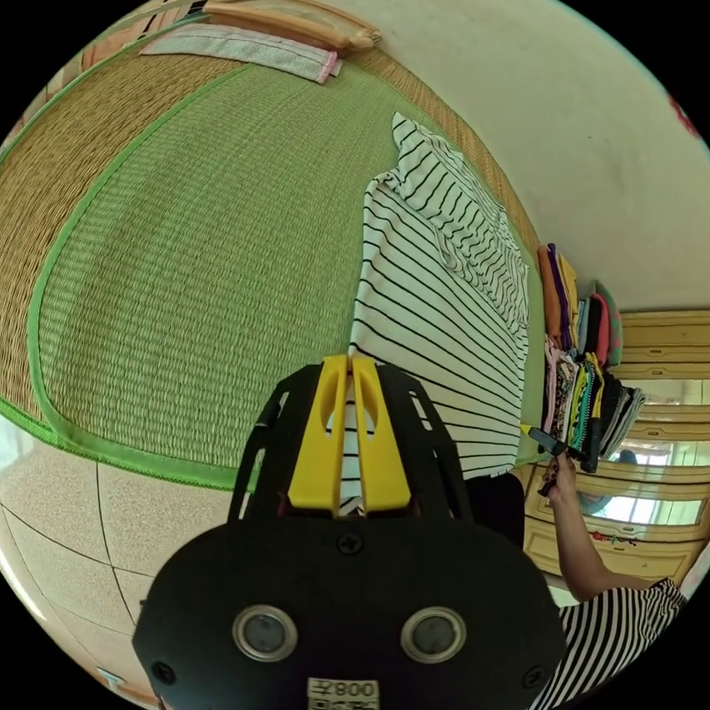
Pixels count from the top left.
Taking the spot at pixel column 335, row 260 as the reference, the spot at pixel column 523, row 419 is farther away by 47.1 cm.
The distance from the camera to the spot at pixel column 205, row 480 is 18.6 cm.
The spot at pixel column 491, row 291 sits 57.4 cm from the camera.
When the spot at pixel column 207, row 424 and the spot at pixel column 270, row 224 are compared by camera distance, the farther is the spot at pixel column 270, row 224.
The depth at the spot at pixel column 454, row 416 is 43.9 cm.
The 3D distance between the spot at pixel column 523, row 419 and the spot at pixel column 454, row 416 comes to 59.2 cm.
